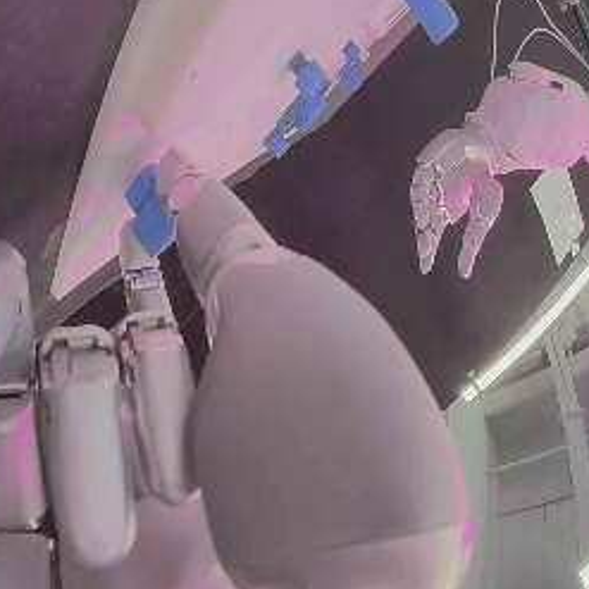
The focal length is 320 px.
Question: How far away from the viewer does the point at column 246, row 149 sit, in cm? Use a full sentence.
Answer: The point at column 246, row 149 appears at a camera distance of 28.2 cm.

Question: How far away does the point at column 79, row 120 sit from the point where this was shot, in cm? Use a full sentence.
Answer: The point at column 79, row 120 has a depth from the camera of 6.8 cm.

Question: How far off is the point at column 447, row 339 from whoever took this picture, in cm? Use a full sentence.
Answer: The picture puts the point at column 447, row 339 at a depth of 121.7 cm.

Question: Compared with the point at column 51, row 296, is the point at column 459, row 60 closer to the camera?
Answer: no

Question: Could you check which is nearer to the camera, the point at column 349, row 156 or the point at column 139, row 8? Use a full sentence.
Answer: Looking at the point at column 349, row 156 and the point at column 139, row 8, the camera sits closer to the point at column 139, row 8.

